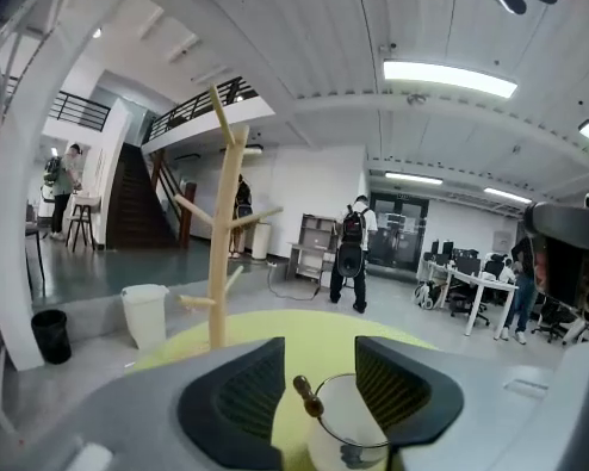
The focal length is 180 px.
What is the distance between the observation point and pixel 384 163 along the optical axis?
3.77 metres

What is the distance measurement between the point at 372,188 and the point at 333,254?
321.1 cm

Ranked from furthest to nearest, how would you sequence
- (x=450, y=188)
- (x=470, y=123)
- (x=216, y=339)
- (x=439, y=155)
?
(x=450, y=188)
(x=439, y=155)
(x=470, y=123)
(x=216, y=339)

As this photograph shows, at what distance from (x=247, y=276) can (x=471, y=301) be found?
3859mm

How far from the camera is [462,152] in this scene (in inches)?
91.54

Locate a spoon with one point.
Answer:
(307, 397)

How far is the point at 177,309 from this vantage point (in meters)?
1.68

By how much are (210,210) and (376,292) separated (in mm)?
4671

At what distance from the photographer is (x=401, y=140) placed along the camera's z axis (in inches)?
108.60

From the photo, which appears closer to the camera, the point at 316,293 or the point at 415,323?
the point at 415,323

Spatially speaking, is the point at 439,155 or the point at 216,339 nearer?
the point at 216,339

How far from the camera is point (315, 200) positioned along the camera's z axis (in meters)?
3.57

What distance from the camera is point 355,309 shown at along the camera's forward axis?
2404mm

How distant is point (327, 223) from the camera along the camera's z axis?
10.749ft

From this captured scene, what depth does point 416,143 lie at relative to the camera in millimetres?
2693

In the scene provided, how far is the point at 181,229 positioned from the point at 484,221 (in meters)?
7.84

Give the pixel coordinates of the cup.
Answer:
[341,437]

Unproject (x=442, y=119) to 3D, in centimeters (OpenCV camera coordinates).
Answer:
(208.2, -178.1, 188.2)

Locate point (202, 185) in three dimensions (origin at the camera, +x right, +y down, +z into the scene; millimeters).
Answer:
(-2724, -1483, 5089)
